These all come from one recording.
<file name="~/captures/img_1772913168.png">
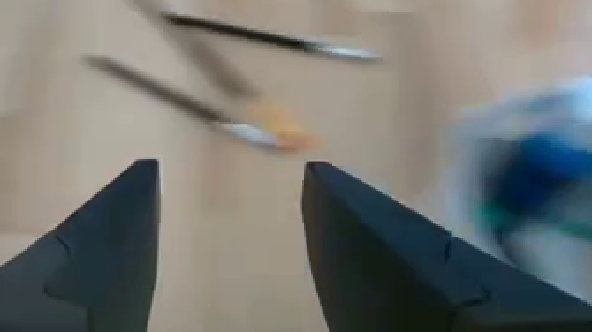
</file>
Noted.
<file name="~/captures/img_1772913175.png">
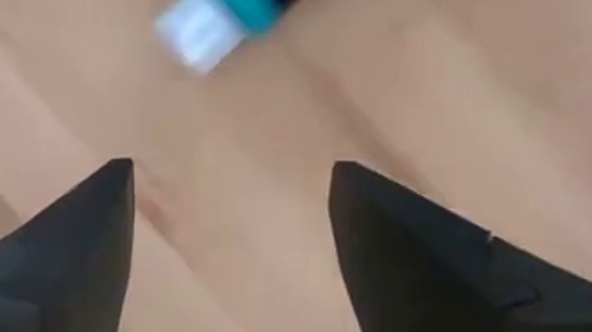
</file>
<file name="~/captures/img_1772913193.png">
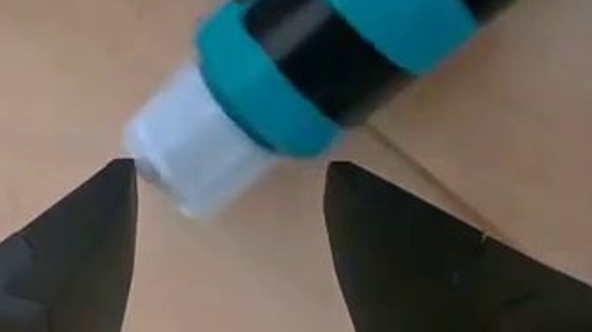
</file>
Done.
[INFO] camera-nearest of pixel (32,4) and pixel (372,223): pixel (372,223)
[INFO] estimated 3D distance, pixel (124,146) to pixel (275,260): 4.6cm
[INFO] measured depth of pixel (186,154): 10.3cm
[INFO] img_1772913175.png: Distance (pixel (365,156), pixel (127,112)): 9.6cm
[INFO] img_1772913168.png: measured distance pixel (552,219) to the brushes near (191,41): 23.4cm
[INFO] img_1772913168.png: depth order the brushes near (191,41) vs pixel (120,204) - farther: the brushes near (191,41)
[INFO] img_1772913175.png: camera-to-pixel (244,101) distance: 22.7cm
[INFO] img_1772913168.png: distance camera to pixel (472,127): 29.1cm
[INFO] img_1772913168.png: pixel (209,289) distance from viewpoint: 29.7cm
